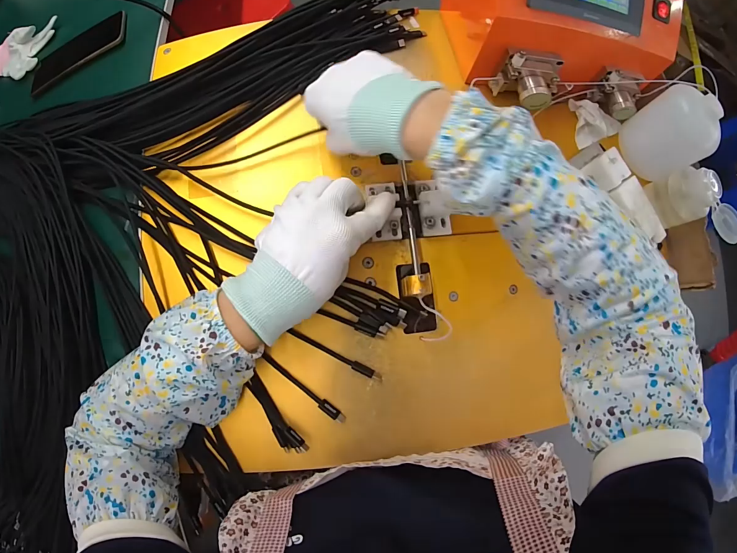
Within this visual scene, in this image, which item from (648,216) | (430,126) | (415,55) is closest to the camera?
(430,126)

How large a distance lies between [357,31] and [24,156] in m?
0.417

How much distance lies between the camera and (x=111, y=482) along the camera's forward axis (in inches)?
7.63

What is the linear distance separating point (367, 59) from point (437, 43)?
169mm

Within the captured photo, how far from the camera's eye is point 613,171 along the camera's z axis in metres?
0.303

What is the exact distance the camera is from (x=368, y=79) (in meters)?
0.241

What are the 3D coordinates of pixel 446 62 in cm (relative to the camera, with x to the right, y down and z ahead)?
(8.8, -23.2, 36.1)

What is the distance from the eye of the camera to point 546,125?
368 mm

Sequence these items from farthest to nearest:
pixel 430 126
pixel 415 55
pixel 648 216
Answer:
pixel 415 55, pixel 648 216, pixel 430 126

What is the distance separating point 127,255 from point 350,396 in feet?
0.823

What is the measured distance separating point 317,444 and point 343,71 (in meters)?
0.304

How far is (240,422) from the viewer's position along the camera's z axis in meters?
0.301

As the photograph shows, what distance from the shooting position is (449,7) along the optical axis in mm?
367

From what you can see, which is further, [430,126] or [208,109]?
[208,109]

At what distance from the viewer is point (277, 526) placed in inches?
8.82

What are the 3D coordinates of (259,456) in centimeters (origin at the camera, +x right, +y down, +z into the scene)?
(-9.5, 15.8, 30.0)

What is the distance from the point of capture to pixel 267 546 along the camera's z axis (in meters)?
0.204

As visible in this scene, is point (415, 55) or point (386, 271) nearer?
point (386, 271)

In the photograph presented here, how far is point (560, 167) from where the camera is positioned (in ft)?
0.679

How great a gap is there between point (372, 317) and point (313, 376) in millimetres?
72

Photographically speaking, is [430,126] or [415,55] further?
[415,55]

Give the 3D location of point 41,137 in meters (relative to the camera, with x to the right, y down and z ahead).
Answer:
(-0.377, -0.175, 0.300)

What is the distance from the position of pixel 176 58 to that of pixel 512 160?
37.6cm
